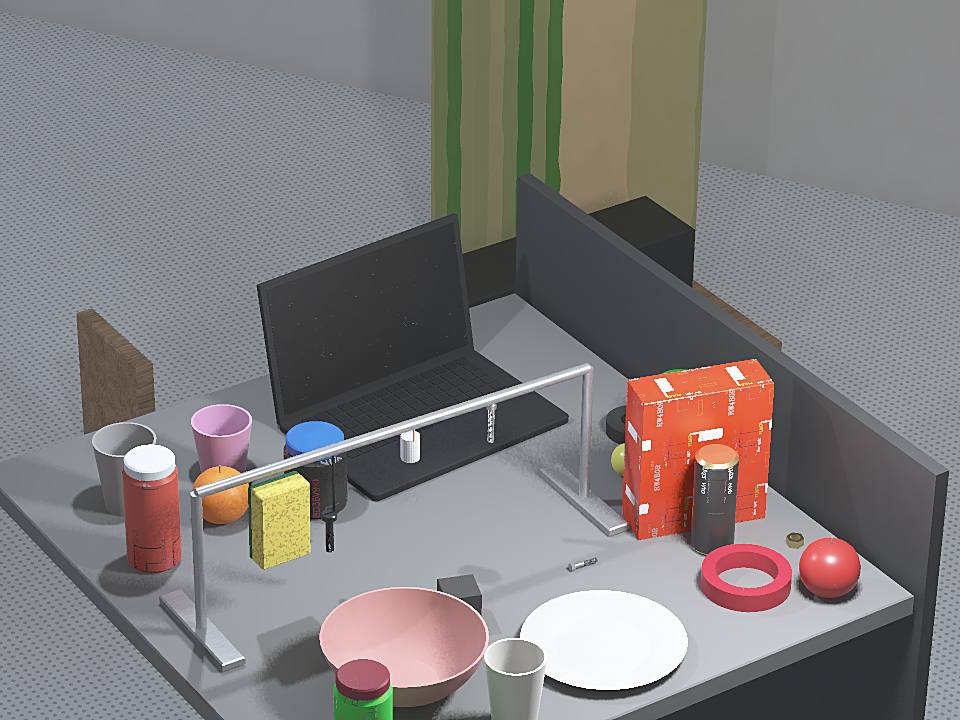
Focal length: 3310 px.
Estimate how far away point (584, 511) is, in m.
4.100
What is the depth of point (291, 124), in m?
7.005
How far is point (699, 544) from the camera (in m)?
4.025
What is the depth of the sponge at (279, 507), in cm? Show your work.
True size ≈ 10.7 cm
Endpoints: (279, 476), (279, 564)
Size in pixels = 564 - 476 = 88 px
Distance = focal length · true size / size in pixels = 3310 · 10.7 / 88 = 402.5 cm
